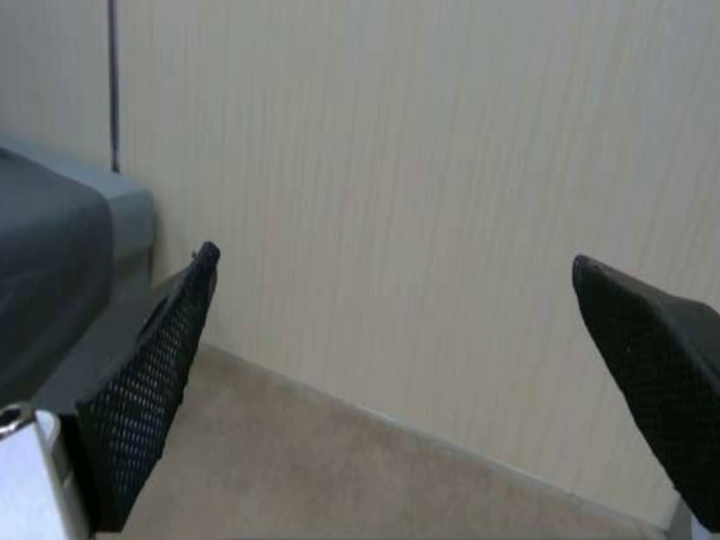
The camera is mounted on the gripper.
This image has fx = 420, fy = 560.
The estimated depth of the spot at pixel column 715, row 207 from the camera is 70 centimetres.
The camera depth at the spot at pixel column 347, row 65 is 83 centimetres.
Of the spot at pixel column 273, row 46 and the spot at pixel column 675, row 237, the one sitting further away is the spot at pixel column 273, row 46.
